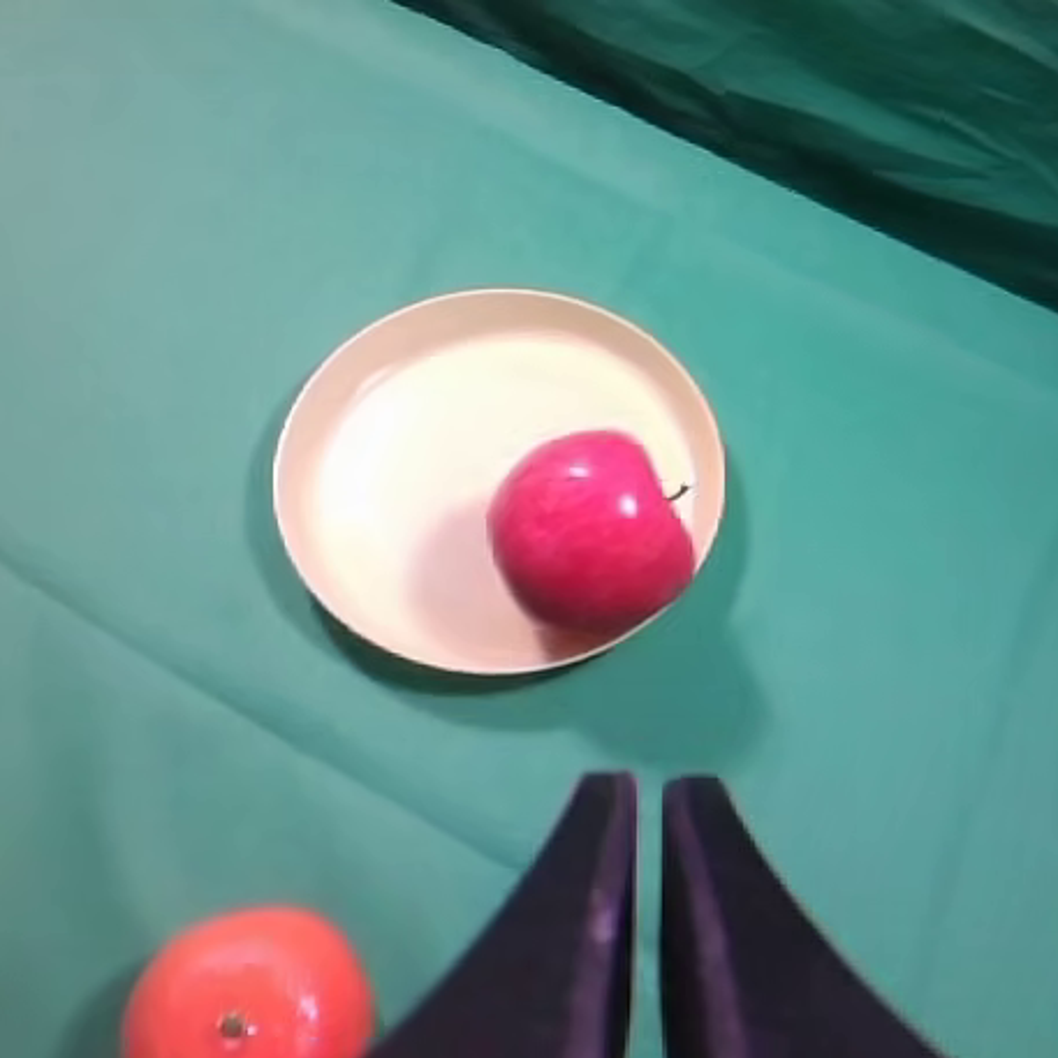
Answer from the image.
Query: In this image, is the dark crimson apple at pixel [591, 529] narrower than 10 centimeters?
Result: Yes
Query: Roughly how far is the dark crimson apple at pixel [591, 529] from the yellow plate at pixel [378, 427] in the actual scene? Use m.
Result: 0.141 meters
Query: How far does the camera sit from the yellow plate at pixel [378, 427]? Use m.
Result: 0.495 meters
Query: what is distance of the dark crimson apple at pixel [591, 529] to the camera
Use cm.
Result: 40.3 centimeters
